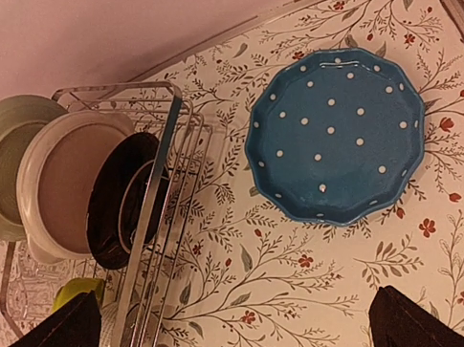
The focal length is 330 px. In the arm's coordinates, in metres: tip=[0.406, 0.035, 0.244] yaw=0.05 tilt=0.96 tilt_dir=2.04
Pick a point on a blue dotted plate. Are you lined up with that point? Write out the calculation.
Blue dotted plate: pixel (335, 146)
Going straight down, the gripper lands at: (357, 279)
Gap right in the picture ≈ -0.005 m
Gap up in the picture ≈ 0.136 m
Picture right, in the arm's axes = (cos(yaw), sin(yaw)) = (cos(0.05), sin(0.05)) = (0.999, 0.050)
Picture up, in the arm's axes = (-sin(yaw), cos(yaw)) = (-0.050, 0.999)
Move = gap right × picture right + gap up × picture up = -0.005 × (0.999, 0.050) + 0.136 × (-0.050, 0.999) = (-0.012, 0.136) m
Target = tip + move = (0.406, 0.035) + (-0.012, 0.136) = (0.394, 0.171) m
Distance to move = √((-0.012)² + 0.136²) = 0.137 m
Lined up (within 0.02 m)? 0.137 ≥ 0.02, so no
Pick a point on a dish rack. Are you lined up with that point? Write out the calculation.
Dish rack: pixel (156, 106)
Going straight down, the gripper lands at: (357, 279)
Gap right in the picture ≈ -0.271 m
Gap up in the picture ≈ 0.272 m
Picture right, in the arm's axes = (cos(yaw), sin(yaw)) = (cos(0.05), sin(0.05)) = (0.999, 0.050)
Picture up, in the arm's axes = (-sin(yaw), cos(yaw)) = (-0.050, 0.999)
Move = gap right × picture right + gap up × picture up = -0.271 × (0.999, 0.050) + 0.272 × (-0.050, 0.999) = (-0.284, 0.258) m
Target = tip + move = (0.406, 0.035) + (-0.284, 0.258) = (0.122, 0.293) m
Distance to move = √((-0.284)² + 0.258²) = 0.384 m
Lined up (within 0.02 m)? 0.384 ≥ 0.02, so no
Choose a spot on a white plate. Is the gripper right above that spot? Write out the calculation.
White plate: pixel (67, 154)
Going straight down, the gripper lands at: (357, 279)
Gap right in the picture ≈ -0.249 m
Gap up in the picture ≈ 0.134 m
Picture right, in the arm's axes = (cos(yaw), sin(yaw)) = (cos(0.05), sin(0.05)) = (0.999, 0.050)
Picture up, in the arm's axes = (-sin(yaw), cos(yaw)) = (-0.050, 0.999)
Move = gap right × picture right + gap up × picture up = -0.249 × (0.999, 0.050) + 0.134 × (-0.050, 0.999) = (-0.255, 0.121) m
Target = tip + move = (0.406, 0.035) + (-0.255, 0.121) = (0.151, 0.156) m
Distance to move = √((-0.255)² + 0.121²) = 0.282 m
Lined up (within 0.02 m)? 0.282 ≥ 0.02, so no
